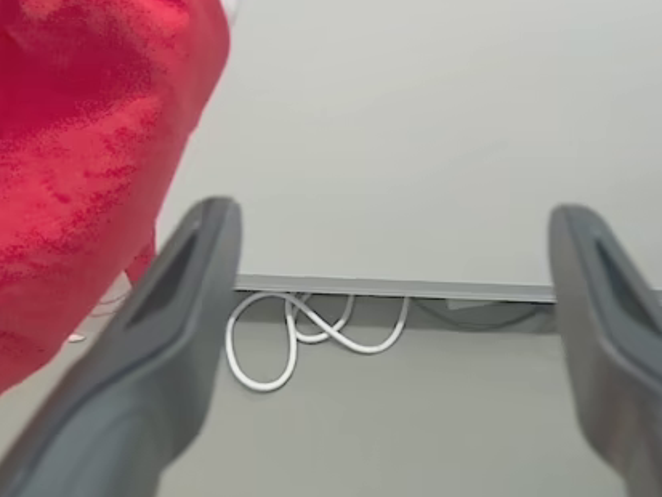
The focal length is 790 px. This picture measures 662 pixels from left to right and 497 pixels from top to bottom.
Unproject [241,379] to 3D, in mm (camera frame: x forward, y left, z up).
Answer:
(824, 91, -132)

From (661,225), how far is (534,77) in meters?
0.20

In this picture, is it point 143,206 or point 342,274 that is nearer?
point 143,206

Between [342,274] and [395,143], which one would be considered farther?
[342,274]

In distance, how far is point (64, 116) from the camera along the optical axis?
0.14 m

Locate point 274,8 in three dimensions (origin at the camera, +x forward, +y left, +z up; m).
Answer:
(0.675, 0.050, 0.209)

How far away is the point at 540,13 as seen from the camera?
629 millimetres

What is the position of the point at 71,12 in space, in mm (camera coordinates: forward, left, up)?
(128, 42, 38)

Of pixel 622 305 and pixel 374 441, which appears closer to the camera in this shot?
pixel 622 305

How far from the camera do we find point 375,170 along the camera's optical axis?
0.75 m

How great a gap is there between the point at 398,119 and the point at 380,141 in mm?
30

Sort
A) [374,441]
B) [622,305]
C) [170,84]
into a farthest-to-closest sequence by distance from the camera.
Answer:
[374,441] → [170,84] → [622,305]

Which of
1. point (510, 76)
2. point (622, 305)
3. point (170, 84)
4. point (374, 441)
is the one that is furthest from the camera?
point (374, 441)

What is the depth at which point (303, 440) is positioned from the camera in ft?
2.50

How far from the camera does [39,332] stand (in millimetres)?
155

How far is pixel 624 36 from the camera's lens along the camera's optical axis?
0.63 m

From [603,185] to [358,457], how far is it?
0.34m

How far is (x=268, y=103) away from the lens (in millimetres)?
728

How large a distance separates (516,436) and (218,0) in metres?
0.66

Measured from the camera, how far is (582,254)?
0.304 feet

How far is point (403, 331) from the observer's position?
874 millimetres

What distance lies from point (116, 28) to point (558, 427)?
2.258 ft

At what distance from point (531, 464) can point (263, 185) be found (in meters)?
0.36
